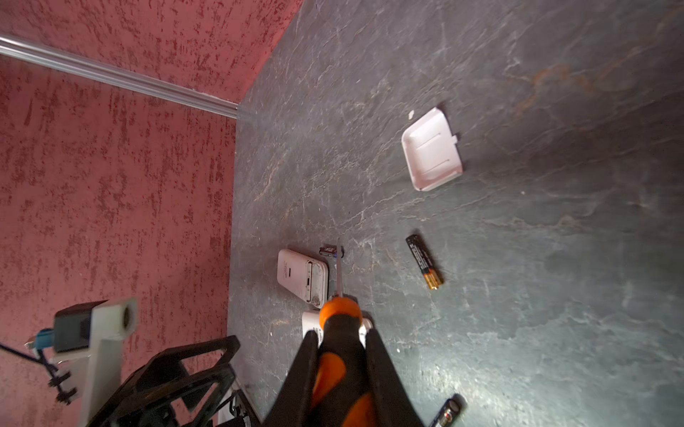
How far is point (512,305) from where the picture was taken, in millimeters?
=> ~150 mm
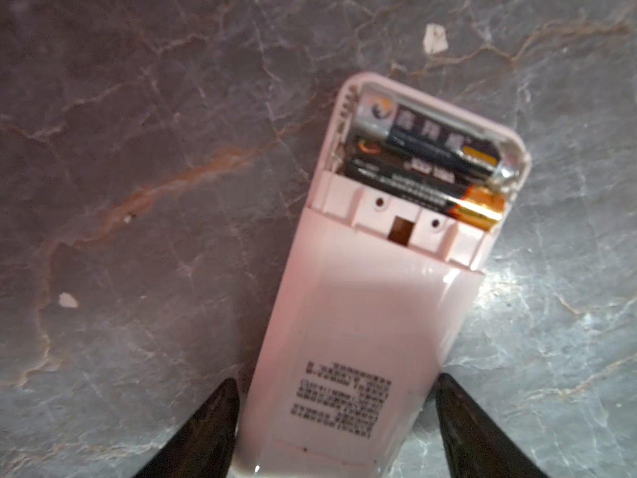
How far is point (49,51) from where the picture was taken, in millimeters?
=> ~83 mm
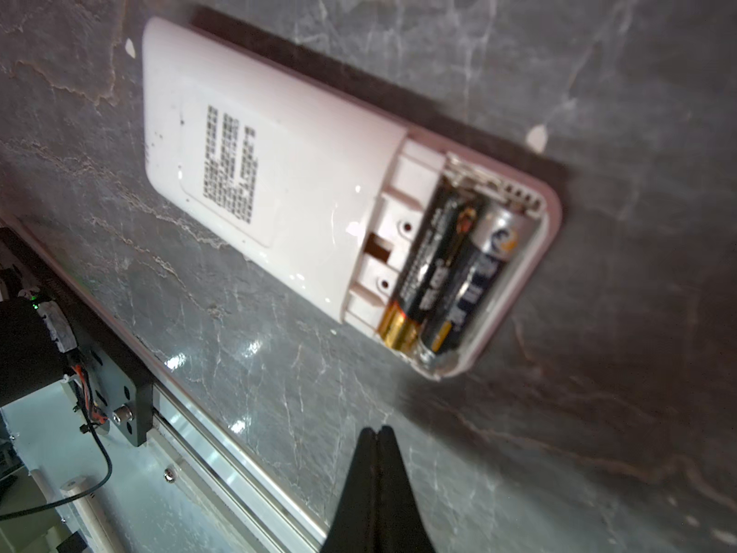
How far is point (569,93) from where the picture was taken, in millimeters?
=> ~60 mm
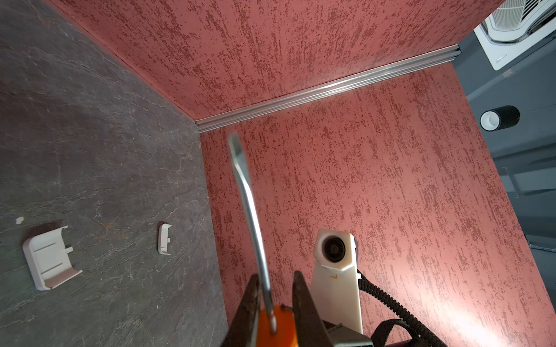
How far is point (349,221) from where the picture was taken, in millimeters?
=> ~650 mm
